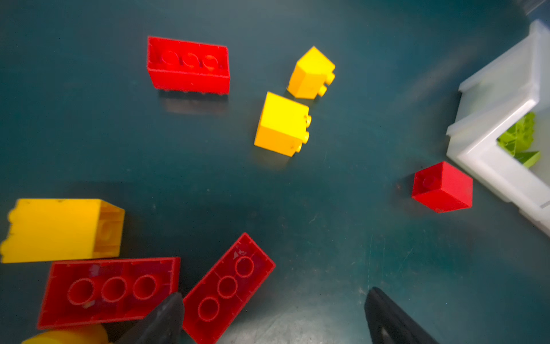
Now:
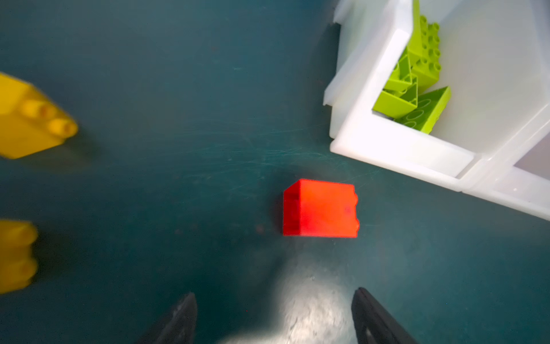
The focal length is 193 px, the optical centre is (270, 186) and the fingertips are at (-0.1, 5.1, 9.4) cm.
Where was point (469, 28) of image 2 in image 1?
out of view
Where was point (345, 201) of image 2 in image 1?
[466, 185]
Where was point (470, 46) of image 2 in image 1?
out of view
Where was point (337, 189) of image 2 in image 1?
[463, 177]
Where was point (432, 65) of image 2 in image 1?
[527, 137]
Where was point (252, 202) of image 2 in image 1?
[396, 170]
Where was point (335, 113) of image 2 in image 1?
[454, 141]
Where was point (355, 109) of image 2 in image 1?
[482, 137]
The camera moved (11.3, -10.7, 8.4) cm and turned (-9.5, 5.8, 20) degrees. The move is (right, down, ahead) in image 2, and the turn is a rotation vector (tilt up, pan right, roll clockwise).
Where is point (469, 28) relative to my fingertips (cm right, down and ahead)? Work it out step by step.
Same point in image 1: out of view, so can't triangulate
Depth by eye ≈ 16.9 cm
Right of the camera ≈ 17.3 cm
Down from the camera ≈ -12.9 cm
Offset = (right, down, depth) − fingertips = (17.3, -12.9, 16.9) − (-0.1, 5.1, 9.4) = (17.4, -18.0, 7.5) cm
Between the fingers? no
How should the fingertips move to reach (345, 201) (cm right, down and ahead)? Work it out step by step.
Same point in image 1: (466, 185)
Lens distortion: small
Corrected for the turn = (466, 185) rotated by (9.5, -5.8, -20) degrees = (421, 94)
Parallax in y = 94 − 201 = -107 px
Pixels from centre = 94 − 186 = -92 px
Depth = (focal length × move down − pixels from centre × move ahead) ÷ parallax = (193 × (-10.7) − (-92) × 8.4) ÷ (-107) = (-2065.1 − (-772.8)) ÷ (-107) = -1292.3 ÷ (-107) = 12.1 cm
Right of the camera = (x − centre x) × depth ÷ focal length = (345 − 270) × 12.1 ÷ 193 = 4.7 cm
Down from the camera = (y − centre y) × depth ÷ focal length = (201 − 186) × 12.1 ÷ 193 = 0.9 cm
Offset = (right, down, depth) − fingertips = (4.7, 0.9, 12.1) − (-0.1, 5.1, 9.4) = (4.8, -4.2, 2.7) cm
Between the fingers? no
